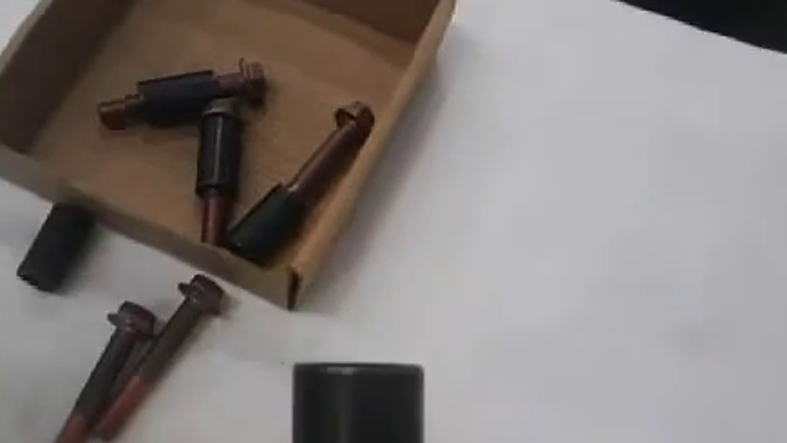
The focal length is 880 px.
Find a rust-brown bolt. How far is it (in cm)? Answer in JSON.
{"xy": [161, 102], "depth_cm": 39.0}
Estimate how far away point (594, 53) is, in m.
0.431
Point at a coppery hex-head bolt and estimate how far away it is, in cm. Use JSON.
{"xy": [201, 292], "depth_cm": 35.9}
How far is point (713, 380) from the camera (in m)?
0.369
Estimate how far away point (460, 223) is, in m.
0.392
